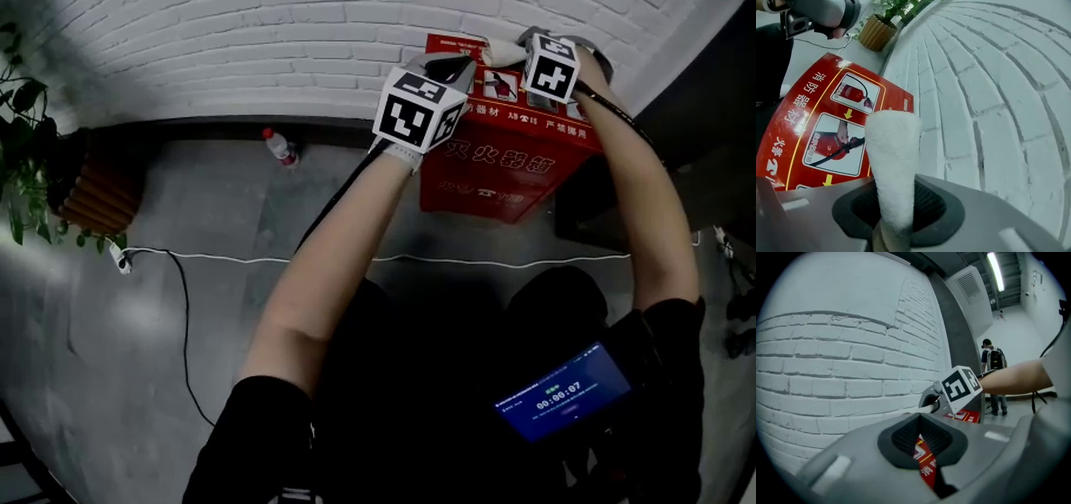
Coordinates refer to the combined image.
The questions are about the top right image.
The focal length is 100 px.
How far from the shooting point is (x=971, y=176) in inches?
4.98

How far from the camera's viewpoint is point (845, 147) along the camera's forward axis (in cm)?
8.7

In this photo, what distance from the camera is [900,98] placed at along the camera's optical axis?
17.8 cm

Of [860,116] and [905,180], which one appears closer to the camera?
[905,180]

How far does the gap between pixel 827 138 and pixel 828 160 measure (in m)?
0.02

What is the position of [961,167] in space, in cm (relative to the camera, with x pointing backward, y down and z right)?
(-14.4, 6.7, 8.0)

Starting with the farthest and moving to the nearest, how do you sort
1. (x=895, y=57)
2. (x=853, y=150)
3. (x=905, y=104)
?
1. (x=895, y=57)
2. (x=905, y=104)
3. (x=853, y=150)

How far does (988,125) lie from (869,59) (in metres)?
1.25

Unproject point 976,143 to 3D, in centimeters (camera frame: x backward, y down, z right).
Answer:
(-14.1, 2.7, 10.2)

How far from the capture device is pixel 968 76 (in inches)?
7.57

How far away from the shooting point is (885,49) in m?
1.15

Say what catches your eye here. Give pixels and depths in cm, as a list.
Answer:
- white cloth [892,158]: 7.4 cm

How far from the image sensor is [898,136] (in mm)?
85

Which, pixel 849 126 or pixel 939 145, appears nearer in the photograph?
pixel 849 126

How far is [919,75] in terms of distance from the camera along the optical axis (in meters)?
0.35

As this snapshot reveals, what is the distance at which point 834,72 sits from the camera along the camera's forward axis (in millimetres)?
103

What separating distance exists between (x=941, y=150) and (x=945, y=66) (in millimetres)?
246

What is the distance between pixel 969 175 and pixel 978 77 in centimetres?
18.8
